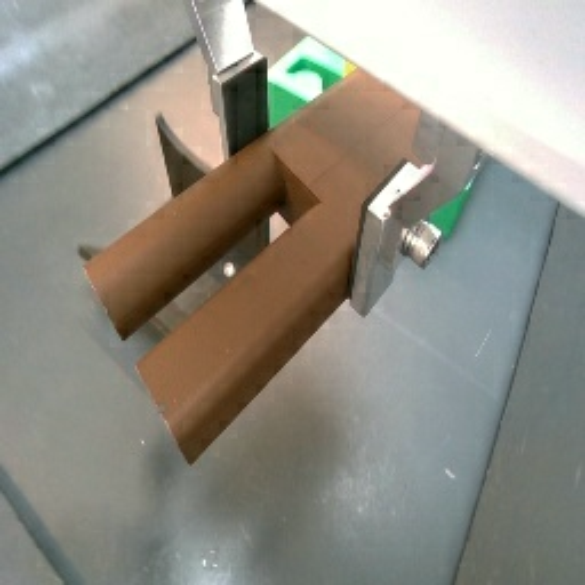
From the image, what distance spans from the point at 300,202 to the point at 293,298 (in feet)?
0.138

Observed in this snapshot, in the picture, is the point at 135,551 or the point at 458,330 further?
the point at 458,330

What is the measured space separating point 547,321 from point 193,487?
0.965 feet

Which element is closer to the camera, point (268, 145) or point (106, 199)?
point (268, 145)

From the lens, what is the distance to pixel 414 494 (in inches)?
9.62

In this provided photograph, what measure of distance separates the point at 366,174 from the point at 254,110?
52 millimetres

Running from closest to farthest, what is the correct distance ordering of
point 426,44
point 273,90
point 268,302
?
point 426,44
point 268,302
point 273,90

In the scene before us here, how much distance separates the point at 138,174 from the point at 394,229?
348 millimetres

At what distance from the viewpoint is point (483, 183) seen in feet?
1.288

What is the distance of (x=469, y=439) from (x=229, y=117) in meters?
0.240

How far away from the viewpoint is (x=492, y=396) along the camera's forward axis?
27.8 centimetres

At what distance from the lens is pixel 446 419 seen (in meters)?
0.269

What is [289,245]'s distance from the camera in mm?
127

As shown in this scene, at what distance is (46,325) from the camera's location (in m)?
0.299

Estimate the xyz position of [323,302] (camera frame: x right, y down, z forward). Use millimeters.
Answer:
(13, 3, 127)

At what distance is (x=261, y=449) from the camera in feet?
0.844

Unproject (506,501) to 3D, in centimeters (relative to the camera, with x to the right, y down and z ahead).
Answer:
(14.0, 10.0, 22.5)

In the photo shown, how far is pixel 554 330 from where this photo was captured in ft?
0.919

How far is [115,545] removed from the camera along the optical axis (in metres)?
0.227

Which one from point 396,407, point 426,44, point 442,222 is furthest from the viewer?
point 442,222

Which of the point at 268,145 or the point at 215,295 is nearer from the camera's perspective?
the point at 215,295

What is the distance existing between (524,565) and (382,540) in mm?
78

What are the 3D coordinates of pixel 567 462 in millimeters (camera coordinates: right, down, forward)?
(171, 78, 215)
